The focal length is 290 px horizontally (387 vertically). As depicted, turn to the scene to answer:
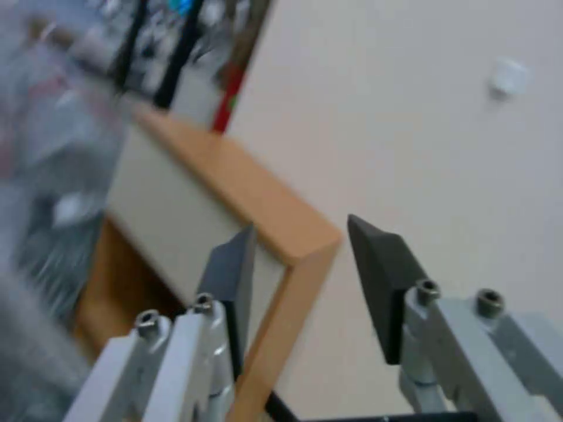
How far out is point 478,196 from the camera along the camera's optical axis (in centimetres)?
62.1

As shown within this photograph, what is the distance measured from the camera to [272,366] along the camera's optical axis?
64.6cm

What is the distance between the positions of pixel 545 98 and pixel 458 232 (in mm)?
254

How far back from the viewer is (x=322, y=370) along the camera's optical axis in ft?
2.541

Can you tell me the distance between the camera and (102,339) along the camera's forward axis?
24.84 inches

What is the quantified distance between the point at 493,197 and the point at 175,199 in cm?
64.8

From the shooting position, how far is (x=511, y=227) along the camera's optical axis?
0.599 metres

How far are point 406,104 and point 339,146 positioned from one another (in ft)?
0.567

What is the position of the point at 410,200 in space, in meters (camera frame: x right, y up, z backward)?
(0.303, 0.027, -0.676)

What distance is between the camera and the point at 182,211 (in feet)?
1.640

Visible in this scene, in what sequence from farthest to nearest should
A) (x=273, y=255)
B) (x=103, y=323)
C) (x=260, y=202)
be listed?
1. (x=103, y=323)
2. (x=260, y=202)
3. (x=273, y=255)

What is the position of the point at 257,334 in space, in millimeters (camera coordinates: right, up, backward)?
(-39, -142, -459)

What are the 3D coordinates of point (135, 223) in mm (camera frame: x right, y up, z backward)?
(-279, -11, -547)

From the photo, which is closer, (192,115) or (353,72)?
(353,72)

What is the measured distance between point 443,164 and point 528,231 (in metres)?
0.190

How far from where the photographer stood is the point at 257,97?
2.728 feet

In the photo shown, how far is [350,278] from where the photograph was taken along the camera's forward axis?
736mm

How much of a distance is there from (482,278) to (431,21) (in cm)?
44.5

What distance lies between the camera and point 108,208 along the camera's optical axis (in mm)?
576

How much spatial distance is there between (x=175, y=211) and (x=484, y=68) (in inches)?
26.40

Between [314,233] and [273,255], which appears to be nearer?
[273,255]

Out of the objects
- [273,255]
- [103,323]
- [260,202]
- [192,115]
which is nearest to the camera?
[273,255]

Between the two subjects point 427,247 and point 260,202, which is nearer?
point 260,202
